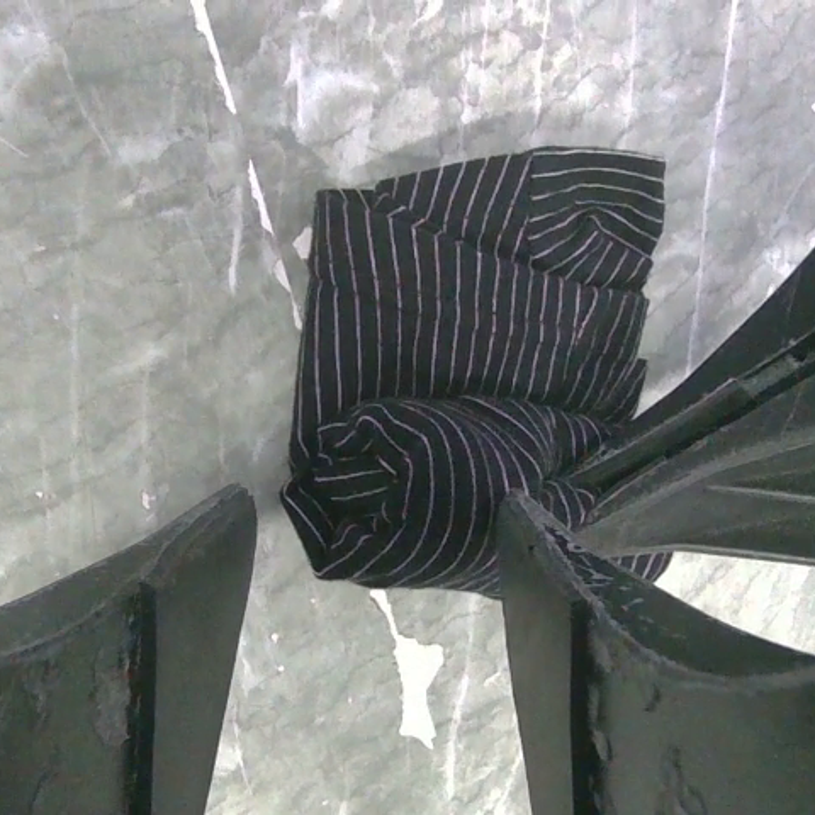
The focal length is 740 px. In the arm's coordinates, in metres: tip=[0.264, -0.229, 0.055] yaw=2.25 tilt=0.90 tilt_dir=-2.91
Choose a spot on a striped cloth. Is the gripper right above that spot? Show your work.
Striped cloth: pixel (471, 372)
Where the gripper would land: (307, 469)
Gap right in the picture ≈ 0.041 m
Gap up in the picture ≈ 0.024 m
Picture right, in the arm's axes = (cos(yaw), sin(yaw)) = (cos(2.25), sin(2.25)) = (-0.628, 0.778)
Picture up, in the arm's axes = (-sin(yaw), cos(yaw)) = (-0.778, -0.628)
Move = gap right × picture right + gap up × picture up = 0.041 × (-0.628, 0.778) + 0.024 × (-0.778, -0.628) = (-0.044, 0.017) m
Goal = tip + move = (0.264, -0.229) + (-0.044, 0.017) = (0.220, -0.212) m
Distance to move = √((-0.044)² + 0.017²) = 0.047 m
Lined up (within 0.02 m)? 0.047 ≥ 0.02, so no
